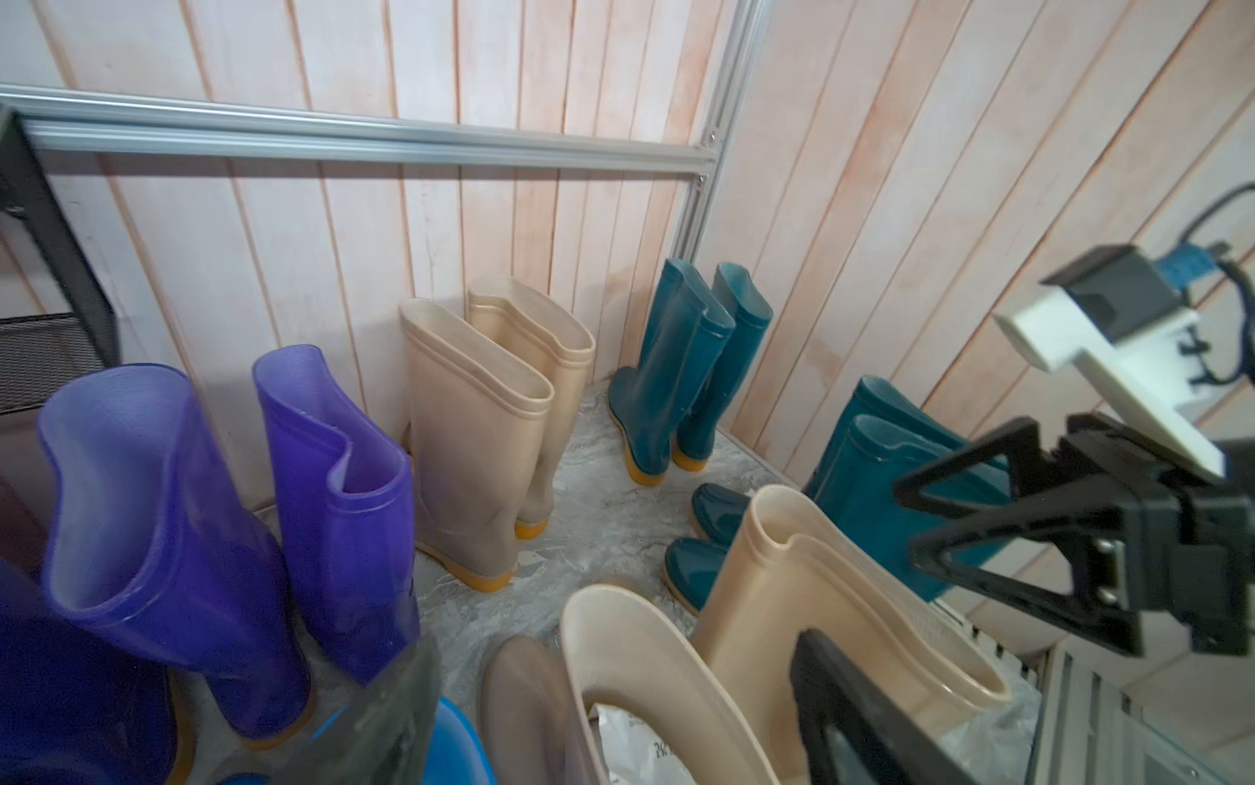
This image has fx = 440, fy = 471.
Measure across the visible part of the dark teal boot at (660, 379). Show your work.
Actual size ≈ 25.9 cm
Edges: (625, 456), (705, 284)
Apparent size = √((705 − 625)² + (456 − 284)²) = 190 px
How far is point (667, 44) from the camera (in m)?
0.58
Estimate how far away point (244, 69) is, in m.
0.35
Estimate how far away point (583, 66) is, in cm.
52.3
